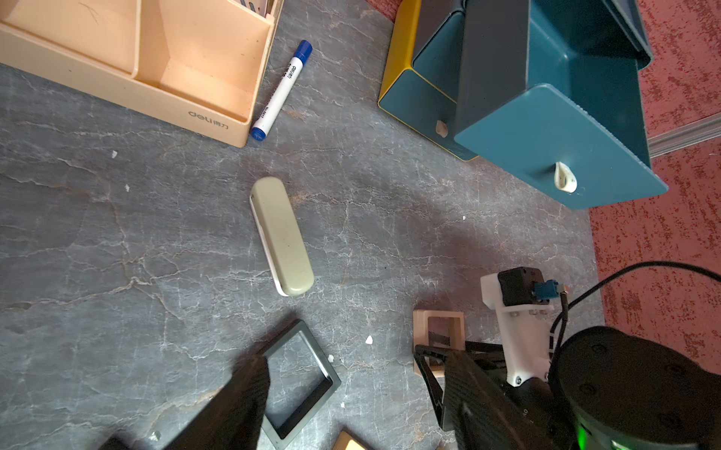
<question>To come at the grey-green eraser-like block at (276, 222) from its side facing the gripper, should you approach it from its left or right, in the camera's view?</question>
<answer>right</answer>
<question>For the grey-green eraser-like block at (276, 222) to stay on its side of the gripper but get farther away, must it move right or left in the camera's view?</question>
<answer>left</answer>
